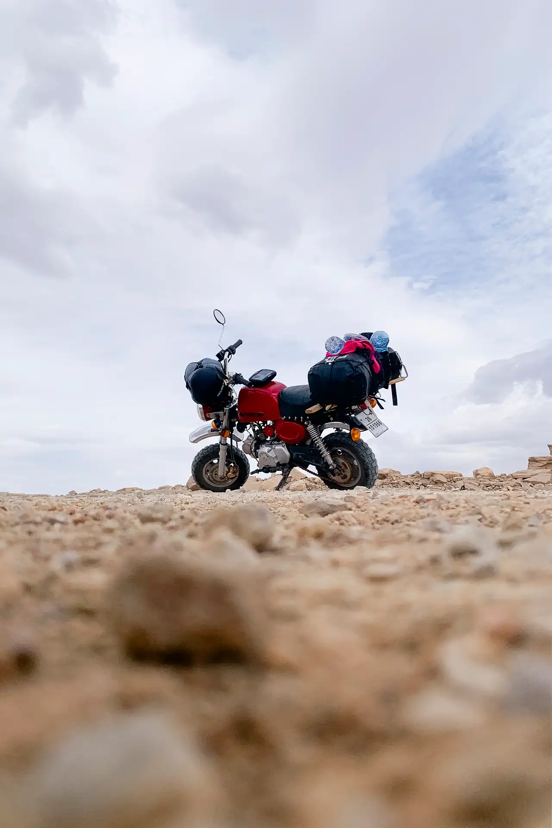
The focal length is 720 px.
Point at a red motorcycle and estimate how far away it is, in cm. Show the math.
Location: (276, 428)
Endpoints: (193, 398), (373, 455)
Size in pixels = sqrt((373 - 193)**2 + (455 - 398)**2) = 189 px
Actual size ~ 130.6 cm
Distance from the camera = focal length * actual size / size in pixels = 720 * 130.6 / 189 = 497.5 cm
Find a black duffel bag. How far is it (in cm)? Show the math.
Location: (341, 379)
Endpoints: (310, 388), (371, 371)
Size in pixels = sqrt((371 - 310)**2 + (388 - 371)**2) = 63 px
Actual size ~ 40.1 cm
Distance from the camera = focal length * actual size / size in pixels = 720 * 40.1 / 63 = 458.3 cm
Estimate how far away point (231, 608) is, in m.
1.711
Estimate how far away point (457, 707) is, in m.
1.577
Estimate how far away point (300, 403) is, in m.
4.843
